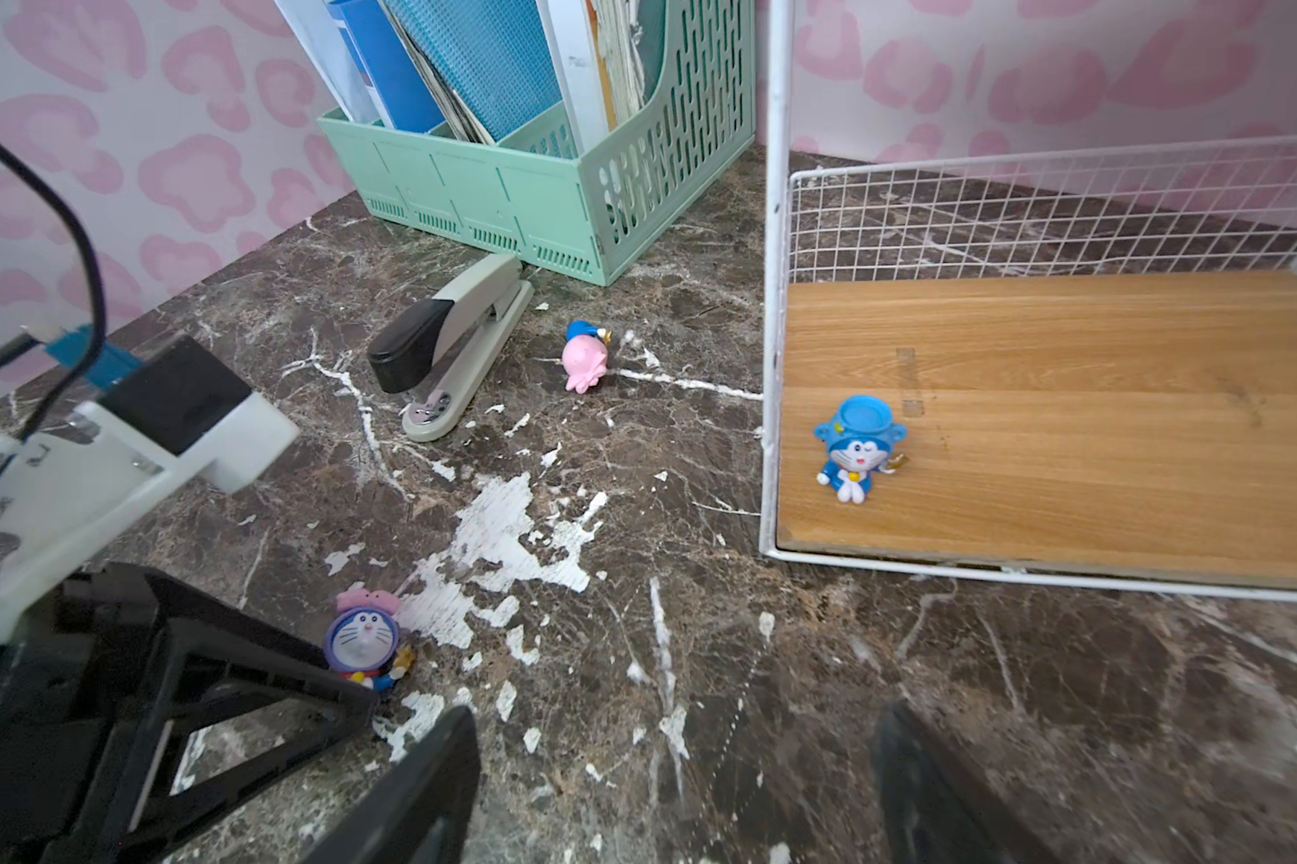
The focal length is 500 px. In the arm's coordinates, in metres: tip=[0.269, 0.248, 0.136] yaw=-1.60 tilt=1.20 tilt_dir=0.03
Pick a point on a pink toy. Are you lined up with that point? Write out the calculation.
Pink toy: pixel (586, 348)
Where the gripper would land if it went straight down: (720, 829)
Gap right in the picture ≈ -0.071 m
Gap up in the picture ≈ 0.229 m
Picture right, in the arm's axes = (cos(yaw), sin(yaw)) = (cos(-1.60), sin(-1.60)) = (-0.029, -1.000)
Picture up, in the arm's axes = (-sin(yaw), cos(yaw)) = (1.000, -0.029)
Move = gap right · picture right + gap up · picture up = -0.071 · (-0.029, -1.000) + 0.229 · (1.000, -0.029) = (0.231, 0.064) m
New position = tip + move = (0.269, 0.248) + (0.231, 0.064) = (0.500, 0.312) m
Distance to move = √(0.231² + 0.064²) = 0.240 m
Lined up (within 0.02 m)? 0.240 ≥ 0.02, so no
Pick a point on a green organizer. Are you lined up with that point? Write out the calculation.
Green organizer: pixel (537, 202)
Where the gripper would land if it went straight down: (720, 829)
Gap right in the picture ≈ -0.113 m
Gap up in the picture ≈ 0.349 m
Picture right, in the arm's axes = (cos(yaw), sin(yaw)) = (cos(-1.60), sin(-1.60)) = (-0.029, -1.000)
Picture up, in the arm's axes = (-sin(yaw), cos(yaw)) = (1.000, -0.029)
Move = gap right · picture right + gap up · picture up = -0.113 · (-0.029, -1.000) + 0.349 · (1.000, -0.029) = (0.352, 0.103) m
New position = tip + move = (0.269, 0.248) + (0.352, 0.103) = (0.621, 0.351) m
Distance to move = √(0.352² + 0.103²) = 0.367 m
Lined up (within 0.02 m)? 0.367 ≥ 0.02, so no
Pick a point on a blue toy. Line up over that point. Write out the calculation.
Blue toy: pixel (860, 436)
Where the gripper would land if it went straight down: (720, 829)
Gap right in the picture ≈ 0.069 m
Gap up in the picture ≈ 0.121 m
Picture right, in the arm's axes = (cos(yaw), sin(yaw)) = (cos(-1.60), sin(-1.60)) = (-0.029, -1.000)
Picture up, in the arm's axes = (-sin(yaw), cos(yaw)) = (1.000, -0.029)
Move = gap right · picture right + gap up · picture up = 0.069 · (-0.029, -1.000) + 0.121 · (1.000, -0.029) = (0.119, -0.073) m
New position = tip + move = (0.269, 0.248) + (0.119, -0.073) = (0.388, 0.175) m
Distance to move = √(0.119² + (-0.073)²) = 0.140 m
Lined up before moving (within 0.02 m)? 0.140 ≥ 0.02, so no
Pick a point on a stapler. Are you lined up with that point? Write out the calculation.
Stapler: pixel (482, 302)
Where the gripper would land if it went straight down: (720, 829)
Gap right in the picture ≈ -0.150 m
Gap up in the picture ≈ 0.279 m
Picture right, in the arm's axes = (cos(yaw), sin(yaw)) = (cos(-1.60), sin(-1.60)) = (-0.029, -1.000)
Picture up, in the arm's axes = (-sin(yaw), cos(yaw)) = (1.000, -0.029)
Move = gap right · picture right + gap up · picture up = -0.150 · (-0.029, -1.000) + 0.279 · (1.000, -0.029) = (0.283, 0.142) m
New position = tip + move = (0.269, 0.248) + (0.283, 0.142) = (0.552, 0.390) m
Distance to move = √(0.283² + 0.142²) = 0.317 m
Lined up (within 0.02 m)? 0.317 ≥ 0.02, so no
